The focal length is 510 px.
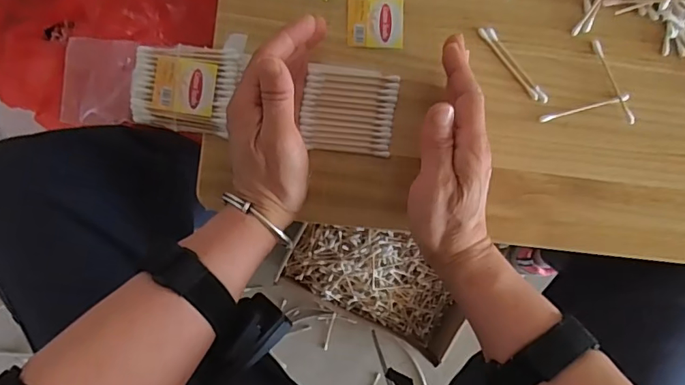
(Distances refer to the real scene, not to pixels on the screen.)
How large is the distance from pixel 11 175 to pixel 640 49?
0.56 metres

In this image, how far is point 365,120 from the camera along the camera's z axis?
1.319ft

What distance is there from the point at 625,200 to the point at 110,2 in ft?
2.26

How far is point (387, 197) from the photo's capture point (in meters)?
0.40

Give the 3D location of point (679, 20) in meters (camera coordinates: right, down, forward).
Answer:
(0.260, -0.133, 0.391)

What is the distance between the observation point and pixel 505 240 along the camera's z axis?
0.41 m

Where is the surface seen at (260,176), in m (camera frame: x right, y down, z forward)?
(-0.052, -0.010, 0.326)

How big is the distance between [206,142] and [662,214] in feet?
1.22

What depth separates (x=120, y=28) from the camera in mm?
740

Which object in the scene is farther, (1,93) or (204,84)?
(1,93)

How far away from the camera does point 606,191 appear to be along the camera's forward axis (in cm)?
40.8

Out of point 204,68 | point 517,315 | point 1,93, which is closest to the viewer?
point 517,315

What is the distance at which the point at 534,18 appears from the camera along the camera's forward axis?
1.329ft

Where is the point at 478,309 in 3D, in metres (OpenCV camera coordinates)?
(0.087, 0.075, 0.320)

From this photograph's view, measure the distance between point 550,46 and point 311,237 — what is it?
0.54 m

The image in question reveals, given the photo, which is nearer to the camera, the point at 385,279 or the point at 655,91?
the point at 655,91

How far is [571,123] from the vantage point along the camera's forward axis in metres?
0.41

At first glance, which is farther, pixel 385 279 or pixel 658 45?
pixel 385 279

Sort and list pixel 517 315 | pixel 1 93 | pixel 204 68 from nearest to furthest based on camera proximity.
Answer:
pixel 517 315
pixel 204 68
pixel 1 93

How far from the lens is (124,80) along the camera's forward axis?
0.39 metres

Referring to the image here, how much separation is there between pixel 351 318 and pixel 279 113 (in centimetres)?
61.1

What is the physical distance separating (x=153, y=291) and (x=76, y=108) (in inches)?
7.46

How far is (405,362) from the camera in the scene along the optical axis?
2.887 ft
